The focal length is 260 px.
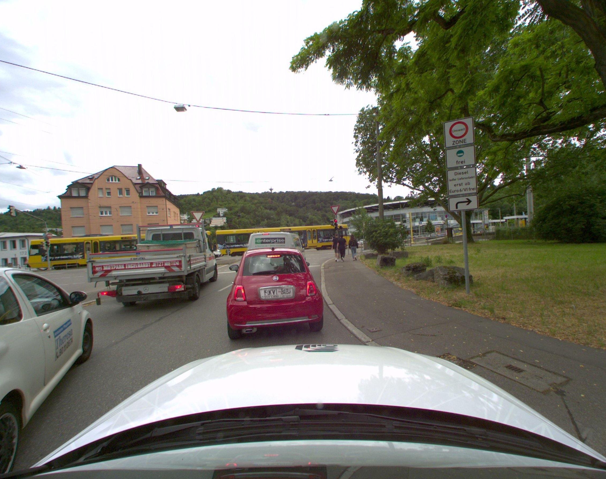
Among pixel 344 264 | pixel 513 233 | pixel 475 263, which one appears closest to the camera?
pixel 475 263

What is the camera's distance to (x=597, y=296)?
461cm

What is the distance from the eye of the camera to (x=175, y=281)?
23.8ft

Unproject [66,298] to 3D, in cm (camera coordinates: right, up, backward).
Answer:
(-294, -73, -332)

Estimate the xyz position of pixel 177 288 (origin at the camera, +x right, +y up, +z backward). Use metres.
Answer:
(-3.19, -1.24, -6.68)

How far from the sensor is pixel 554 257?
9.78 m

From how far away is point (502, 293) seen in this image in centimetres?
540

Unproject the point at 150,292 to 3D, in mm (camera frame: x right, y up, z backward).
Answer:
(-3856, -1336, -6685)

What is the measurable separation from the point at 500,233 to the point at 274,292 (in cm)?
3545

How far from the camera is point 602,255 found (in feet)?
31.2

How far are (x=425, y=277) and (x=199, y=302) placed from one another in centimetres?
672

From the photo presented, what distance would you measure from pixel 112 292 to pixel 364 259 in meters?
12.0

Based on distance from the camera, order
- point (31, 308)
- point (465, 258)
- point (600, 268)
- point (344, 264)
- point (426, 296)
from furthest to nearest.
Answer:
point (344, 264), point (465, 258), point (600, 268), point (426, 296), point (31, 308)

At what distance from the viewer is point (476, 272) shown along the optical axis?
8.19 m

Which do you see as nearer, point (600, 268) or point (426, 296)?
point (426, 296)

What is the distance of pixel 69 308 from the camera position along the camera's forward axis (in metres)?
3.30

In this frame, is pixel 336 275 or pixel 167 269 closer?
pixel 167 269

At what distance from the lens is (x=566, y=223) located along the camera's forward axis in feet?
60.0

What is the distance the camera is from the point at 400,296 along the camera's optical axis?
626cm

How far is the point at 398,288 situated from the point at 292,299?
4253mm

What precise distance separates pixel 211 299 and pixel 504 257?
474 inches

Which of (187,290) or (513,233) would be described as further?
(513,233)

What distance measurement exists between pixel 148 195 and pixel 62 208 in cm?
1268
